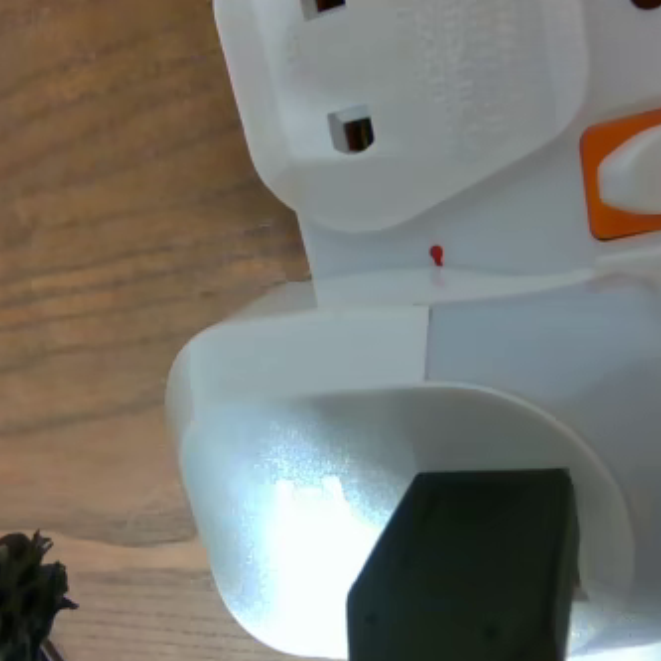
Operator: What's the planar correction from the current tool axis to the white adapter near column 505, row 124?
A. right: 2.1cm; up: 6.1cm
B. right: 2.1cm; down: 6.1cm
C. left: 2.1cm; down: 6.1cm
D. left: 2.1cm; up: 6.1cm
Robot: A. right: 2.1cm; up: 6.1cm
